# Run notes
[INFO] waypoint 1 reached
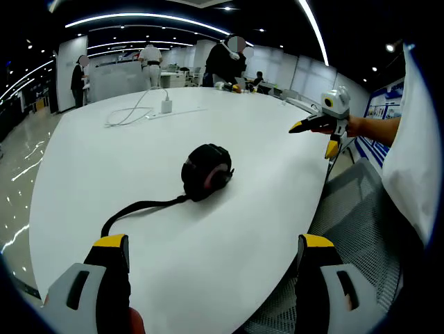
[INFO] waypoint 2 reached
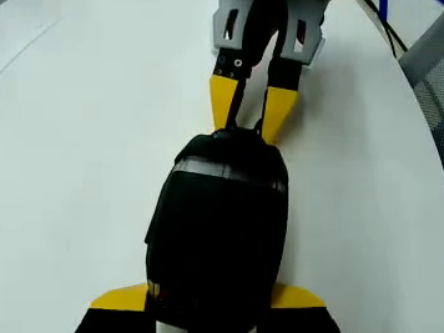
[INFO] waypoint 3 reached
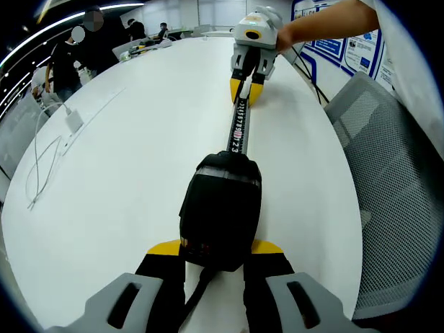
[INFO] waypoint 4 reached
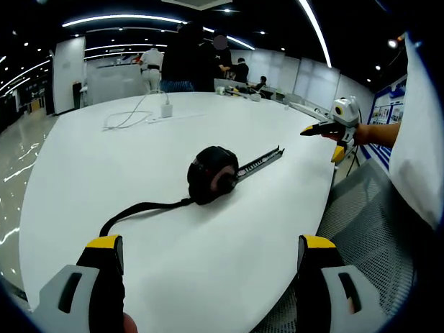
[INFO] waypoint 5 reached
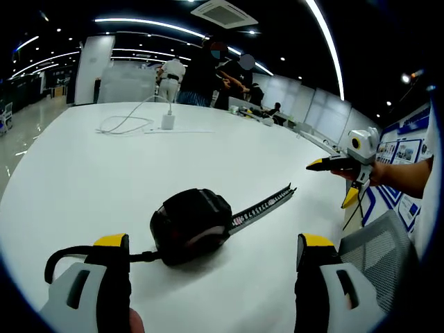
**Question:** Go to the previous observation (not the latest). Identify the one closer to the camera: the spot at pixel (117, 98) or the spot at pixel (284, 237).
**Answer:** The spot at pixel (284, 237).

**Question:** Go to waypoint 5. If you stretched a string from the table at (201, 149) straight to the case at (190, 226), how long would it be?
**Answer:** 0.326 m.

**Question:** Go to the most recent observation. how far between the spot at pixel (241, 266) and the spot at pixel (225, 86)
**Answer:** 1.508 m.

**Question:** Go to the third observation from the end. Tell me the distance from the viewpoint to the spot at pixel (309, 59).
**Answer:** 2.072 m.

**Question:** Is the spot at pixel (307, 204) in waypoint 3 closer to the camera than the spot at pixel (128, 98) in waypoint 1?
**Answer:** Yes.

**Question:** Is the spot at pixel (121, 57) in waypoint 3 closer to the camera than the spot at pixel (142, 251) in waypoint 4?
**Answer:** No.

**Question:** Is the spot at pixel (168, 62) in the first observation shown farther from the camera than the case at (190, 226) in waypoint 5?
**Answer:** Yes.

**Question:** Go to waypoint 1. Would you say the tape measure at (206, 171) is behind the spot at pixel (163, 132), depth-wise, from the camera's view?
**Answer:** No.

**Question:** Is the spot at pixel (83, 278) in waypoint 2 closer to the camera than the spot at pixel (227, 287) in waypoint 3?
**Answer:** No.

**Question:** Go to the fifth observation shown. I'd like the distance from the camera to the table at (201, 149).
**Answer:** 0.418 m.

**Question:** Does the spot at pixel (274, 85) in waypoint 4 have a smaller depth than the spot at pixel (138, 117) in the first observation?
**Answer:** No.

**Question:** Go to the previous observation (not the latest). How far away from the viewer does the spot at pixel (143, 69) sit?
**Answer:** 2.085 m.

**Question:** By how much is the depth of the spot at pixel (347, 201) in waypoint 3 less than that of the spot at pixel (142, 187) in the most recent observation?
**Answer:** 0.070 m.

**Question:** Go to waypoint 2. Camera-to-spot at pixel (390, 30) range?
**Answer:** 2.080 m.

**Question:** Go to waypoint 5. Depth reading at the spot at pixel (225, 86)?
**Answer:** 1.318 m.

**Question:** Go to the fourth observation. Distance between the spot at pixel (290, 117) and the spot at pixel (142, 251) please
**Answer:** 1.231 m.

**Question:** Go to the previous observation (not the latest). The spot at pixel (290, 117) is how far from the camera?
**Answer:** 1.078 m.

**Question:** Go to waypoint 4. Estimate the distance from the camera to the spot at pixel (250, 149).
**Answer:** 0.445 m.

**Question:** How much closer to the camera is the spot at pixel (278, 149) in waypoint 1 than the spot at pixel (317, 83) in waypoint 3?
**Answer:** 1.665 m.

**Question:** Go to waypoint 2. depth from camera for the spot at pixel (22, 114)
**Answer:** 0.218 m.

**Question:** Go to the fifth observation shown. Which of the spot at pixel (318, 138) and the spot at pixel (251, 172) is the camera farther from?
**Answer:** The spot at pixel (318, 138).

